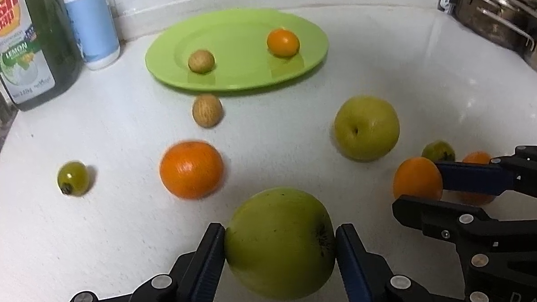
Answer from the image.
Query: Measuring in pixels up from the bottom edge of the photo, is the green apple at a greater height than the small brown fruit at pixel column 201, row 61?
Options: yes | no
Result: no
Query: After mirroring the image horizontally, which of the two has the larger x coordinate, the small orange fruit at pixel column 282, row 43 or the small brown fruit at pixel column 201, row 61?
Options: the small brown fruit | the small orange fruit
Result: the small brown fruit
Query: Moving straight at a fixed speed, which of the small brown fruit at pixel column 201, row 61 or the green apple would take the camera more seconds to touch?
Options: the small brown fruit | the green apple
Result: the small brown fruit
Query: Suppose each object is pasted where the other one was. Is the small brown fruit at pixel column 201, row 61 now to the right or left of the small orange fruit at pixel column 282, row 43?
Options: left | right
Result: right
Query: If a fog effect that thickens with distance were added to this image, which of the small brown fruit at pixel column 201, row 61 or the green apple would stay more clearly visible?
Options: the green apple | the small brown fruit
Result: the green apple
